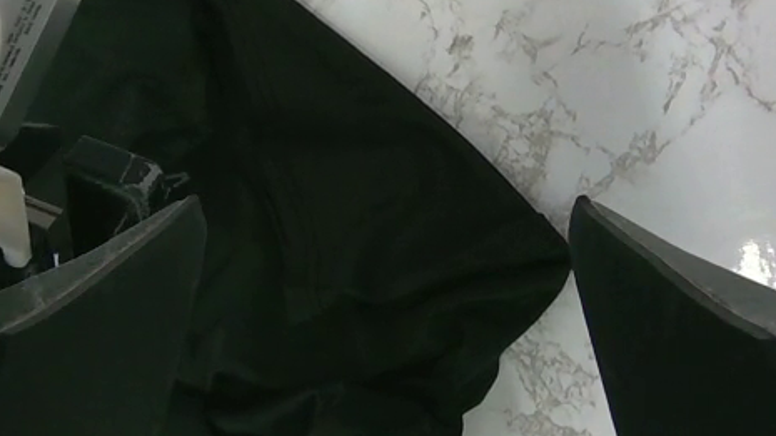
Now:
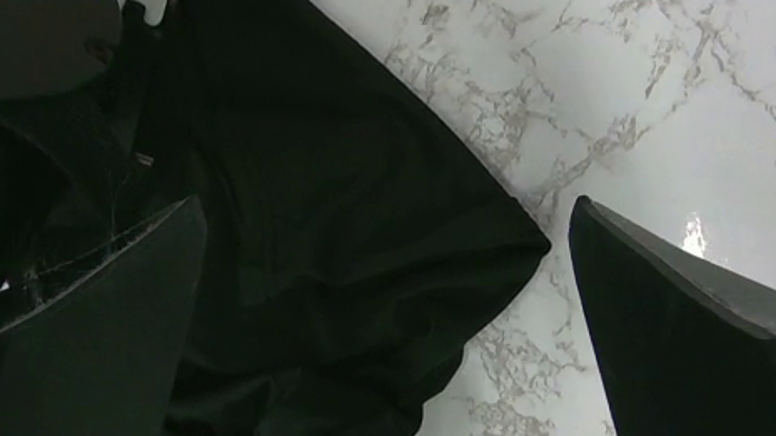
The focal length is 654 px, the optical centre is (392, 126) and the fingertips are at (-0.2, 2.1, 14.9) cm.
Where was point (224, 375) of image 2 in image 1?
[273, 390]
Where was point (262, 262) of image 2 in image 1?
[306, 283]
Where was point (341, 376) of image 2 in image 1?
[382, 388]
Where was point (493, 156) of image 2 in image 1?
[520, 175]
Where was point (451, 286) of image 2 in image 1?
[484, 300]
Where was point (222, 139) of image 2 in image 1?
[266, 168]
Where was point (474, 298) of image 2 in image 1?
[506, 310]
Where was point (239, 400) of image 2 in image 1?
[287, 413]
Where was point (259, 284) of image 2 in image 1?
[304, 304]
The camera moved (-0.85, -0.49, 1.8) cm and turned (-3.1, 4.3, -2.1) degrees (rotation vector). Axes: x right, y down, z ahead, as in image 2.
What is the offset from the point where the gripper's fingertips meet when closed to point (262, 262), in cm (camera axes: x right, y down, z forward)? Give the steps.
Match in image 1: (306, 283)
Lens distortion: small
Without the rotation = (306, 283) rotated by (3.1, -4.3, 2.1) degrees = (252, 244)
Disparity in y = 244 - 262 = -18 px
Pixels from centre = 244 - 126 = 118 px
Depth = (focal length · move down - pixels from centre · move ahead) / disparity = (654 · (-0.49) - 118 · 1.8) / (-18) = (-320.46 - 212.4) / (-18) = -532.86 / (-18) = 29.6 cm
Right of the camera = (x - centre x) · depth / focal length = (262 - 392) · 29.6 / 654 = -5.9 cm
Down from the camera = (y - centre y) · depth / focal length = (262 - 126) · 29.6 / 654 = 6.2 cm
From the fingertips = (right, down, depth) - fingertips = (-5.9, 6.2, 29.6) - (-0.2, 2.1, 14.9) = (-5.7, 4.1, 14.7) cm
Would the fingertips close on that exact spot? no
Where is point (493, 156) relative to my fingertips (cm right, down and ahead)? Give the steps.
Match in image 1: (520, 175)
Lens distortion: small
Without the rotation = (520, 175) rotated by (3.1, -4.3, 2.1) degrees = (468, 143)
Disparity in x = 468 - 493 = -25 px
Pixels from centre = 468 - 392 = 76 px
Depth = (focal length · move right - pixels from centre · move ahead) / disparity = (654 · (-0.85) - 76 · 1.8) / (-25) = (-555.9 - 136.8) / (-25) = -692.7 / (-25) = 27.7 cm
Right of the camera = (x - centre x) · depth / focal length = (493 - 392) · 27.7 / 654 = 4.3 cm
Down from the camera = (y - centre y) · depth / focal length = (156 - 126) · 27.7 / 654 = 1.3 cm
From the fingertips = (right, down, depth) - fingertips = (4.3, 1.3, 27.7) - (-0.2, 2.1, 14.9) = (4.5, -0.8, 12.8) cm
Would the fingertips close on that exact spot? no
